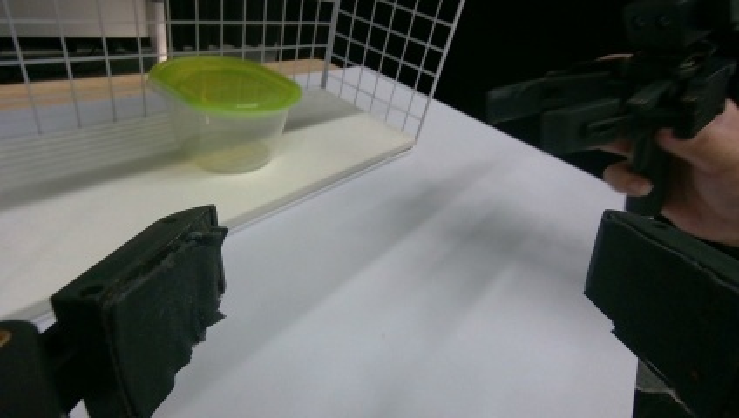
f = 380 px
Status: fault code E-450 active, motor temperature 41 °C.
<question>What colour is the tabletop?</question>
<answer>White</answer>
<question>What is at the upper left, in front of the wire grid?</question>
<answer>It is a clear plastic container with a green lid.</answer>
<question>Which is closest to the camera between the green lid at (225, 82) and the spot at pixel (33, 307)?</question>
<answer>spot at pixel (33, 307)</answer>
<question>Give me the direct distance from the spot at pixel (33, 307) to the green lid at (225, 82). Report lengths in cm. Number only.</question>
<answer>19.8</answer>
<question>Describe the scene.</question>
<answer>A clear plastic container with a green lid sits on a pale raised board beside a wire grid, next to an open white surface. Two dark gripper jaws reach in from the lower corners. On the right, a hand holds another dark gripper-like device.</answer>
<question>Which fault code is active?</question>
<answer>The active fault code is E-450.</answer>
